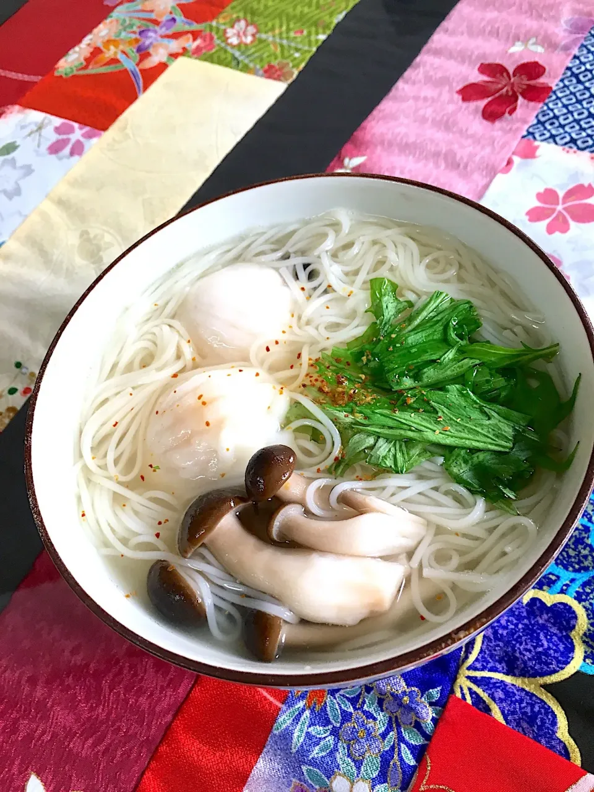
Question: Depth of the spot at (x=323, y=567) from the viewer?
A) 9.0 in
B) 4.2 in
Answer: A

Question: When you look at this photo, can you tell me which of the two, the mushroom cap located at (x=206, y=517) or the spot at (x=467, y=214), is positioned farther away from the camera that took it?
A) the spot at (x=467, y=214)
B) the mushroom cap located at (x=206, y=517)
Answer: A

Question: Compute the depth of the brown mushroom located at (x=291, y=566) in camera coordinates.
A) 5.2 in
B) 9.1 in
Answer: B

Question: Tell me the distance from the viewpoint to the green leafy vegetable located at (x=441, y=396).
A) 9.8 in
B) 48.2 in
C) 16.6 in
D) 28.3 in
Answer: A

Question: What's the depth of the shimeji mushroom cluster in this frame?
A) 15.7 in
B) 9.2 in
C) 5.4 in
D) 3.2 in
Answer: B

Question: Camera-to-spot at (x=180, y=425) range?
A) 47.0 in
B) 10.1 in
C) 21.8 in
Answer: B

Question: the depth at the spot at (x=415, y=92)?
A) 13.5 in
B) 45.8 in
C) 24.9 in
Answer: A

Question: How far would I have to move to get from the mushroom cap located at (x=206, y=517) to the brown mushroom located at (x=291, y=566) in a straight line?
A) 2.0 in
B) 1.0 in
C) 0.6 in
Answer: B

